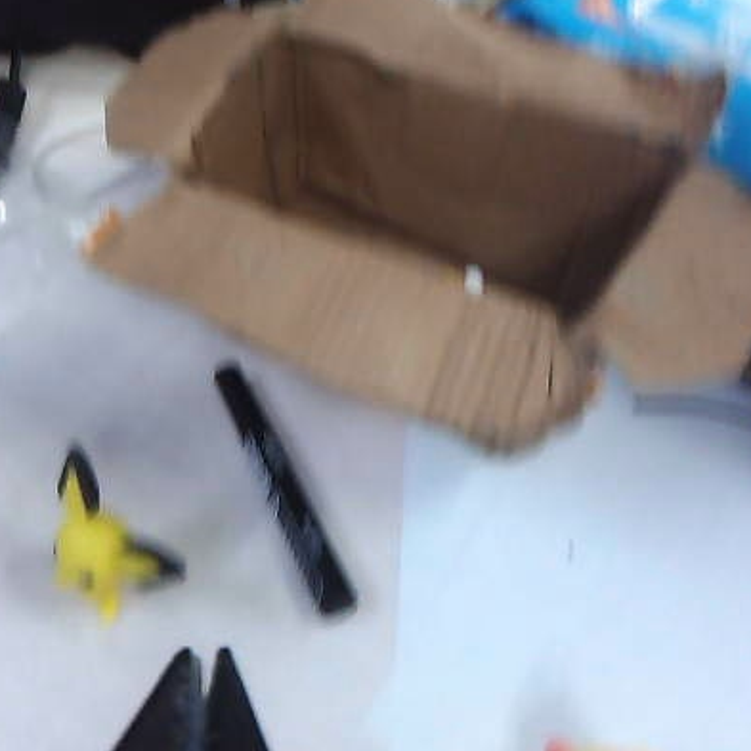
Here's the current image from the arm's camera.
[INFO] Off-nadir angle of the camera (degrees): 41
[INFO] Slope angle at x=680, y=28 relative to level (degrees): 7
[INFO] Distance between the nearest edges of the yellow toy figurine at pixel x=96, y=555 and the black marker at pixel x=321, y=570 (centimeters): 5.6
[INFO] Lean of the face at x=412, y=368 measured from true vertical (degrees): 66
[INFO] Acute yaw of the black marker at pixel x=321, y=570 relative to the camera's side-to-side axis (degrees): 62
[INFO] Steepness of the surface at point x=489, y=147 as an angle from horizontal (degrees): 82
